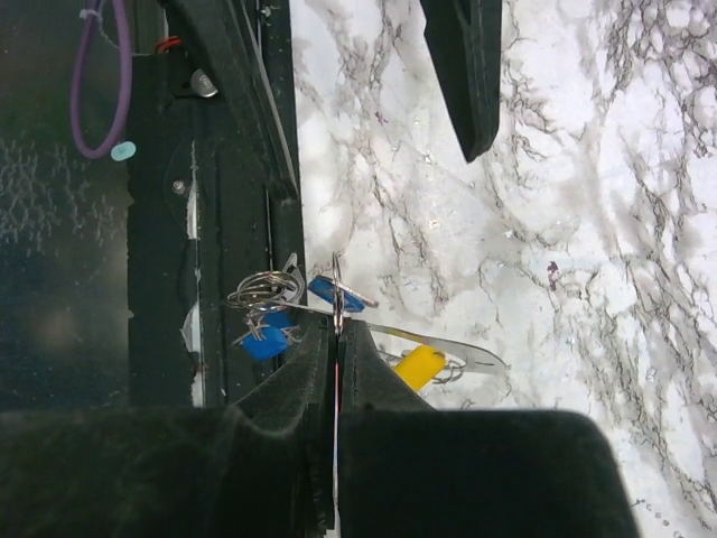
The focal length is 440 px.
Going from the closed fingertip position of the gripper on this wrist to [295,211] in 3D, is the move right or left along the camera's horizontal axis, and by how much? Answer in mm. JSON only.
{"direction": "left", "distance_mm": 53}

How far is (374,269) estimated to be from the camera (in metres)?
0.375

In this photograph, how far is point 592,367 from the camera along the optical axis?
0.356 metres

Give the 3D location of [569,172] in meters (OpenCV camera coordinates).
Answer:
(0.182, -0.088, 0.382)

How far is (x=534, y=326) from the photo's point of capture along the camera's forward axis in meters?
0.362

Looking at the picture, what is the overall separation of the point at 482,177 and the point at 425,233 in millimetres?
71

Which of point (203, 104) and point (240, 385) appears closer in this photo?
point (240, 385)

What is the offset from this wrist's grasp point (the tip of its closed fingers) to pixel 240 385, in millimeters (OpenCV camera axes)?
(-96, 74, 216)

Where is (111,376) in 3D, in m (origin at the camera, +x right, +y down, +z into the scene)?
(-0.212, 0.088, 0.368)

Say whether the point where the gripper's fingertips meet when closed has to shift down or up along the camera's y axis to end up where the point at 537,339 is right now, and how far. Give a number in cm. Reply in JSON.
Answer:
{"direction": "down", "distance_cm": 3.6}

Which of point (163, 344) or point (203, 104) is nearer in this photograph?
point (163, 344)

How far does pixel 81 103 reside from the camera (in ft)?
1.332

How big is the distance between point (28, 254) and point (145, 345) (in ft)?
0.455

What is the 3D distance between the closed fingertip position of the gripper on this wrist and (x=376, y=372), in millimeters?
56

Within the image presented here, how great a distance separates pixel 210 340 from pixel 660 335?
0.374 m

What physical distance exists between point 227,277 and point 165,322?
0.065 m

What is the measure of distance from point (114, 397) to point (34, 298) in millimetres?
116

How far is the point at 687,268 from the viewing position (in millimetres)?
365

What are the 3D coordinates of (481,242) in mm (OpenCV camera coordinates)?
(102, -25, 375)

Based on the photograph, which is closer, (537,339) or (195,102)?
(537,339)

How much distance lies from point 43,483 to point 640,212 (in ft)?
1.434

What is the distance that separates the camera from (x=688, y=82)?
390 mm

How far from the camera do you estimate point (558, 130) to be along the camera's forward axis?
15.27 inches

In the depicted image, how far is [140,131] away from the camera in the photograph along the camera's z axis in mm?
400

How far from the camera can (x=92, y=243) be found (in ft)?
1.268
